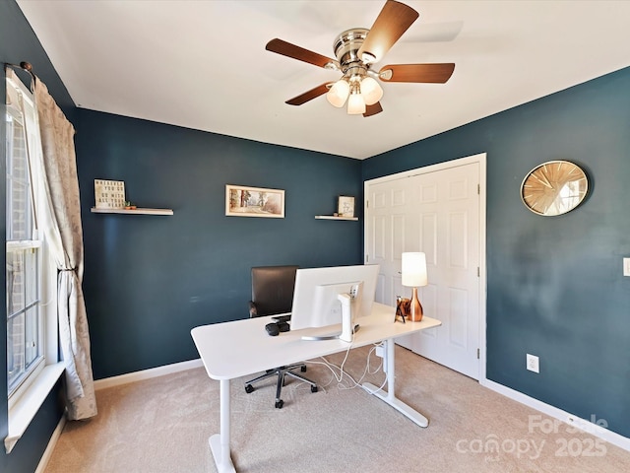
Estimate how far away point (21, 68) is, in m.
1.376
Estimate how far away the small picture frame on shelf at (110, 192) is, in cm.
248.6
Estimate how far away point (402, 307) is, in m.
2.078
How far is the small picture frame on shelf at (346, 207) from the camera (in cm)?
387.1
